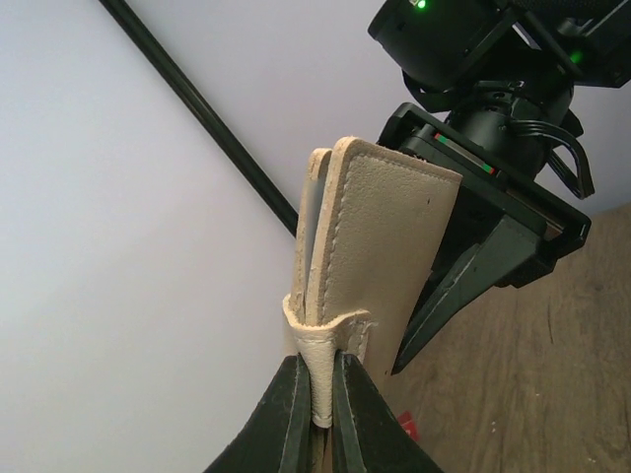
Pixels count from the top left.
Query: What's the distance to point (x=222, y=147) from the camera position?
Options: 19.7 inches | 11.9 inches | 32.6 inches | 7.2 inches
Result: 32.6 inches
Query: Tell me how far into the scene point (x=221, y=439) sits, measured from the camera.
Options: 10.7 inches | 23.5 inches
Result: 23.5 inches
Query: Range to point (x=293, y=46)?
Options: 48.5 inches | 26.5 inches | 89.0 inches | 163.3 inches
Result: 26.5 inches
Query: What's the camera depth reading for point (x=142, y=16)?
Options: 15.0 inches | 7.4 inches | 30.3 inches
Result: 30.3 inches
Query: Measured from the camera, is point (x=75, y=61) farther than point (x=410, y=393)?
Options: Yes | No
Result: Yes
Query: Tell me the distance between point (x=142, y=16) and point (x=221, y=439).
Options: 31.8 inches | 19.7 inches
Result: 31.8 inches
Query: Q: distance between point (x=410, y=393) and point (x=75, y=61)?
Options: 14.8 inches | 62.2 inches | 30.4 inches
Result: 30.4 inches
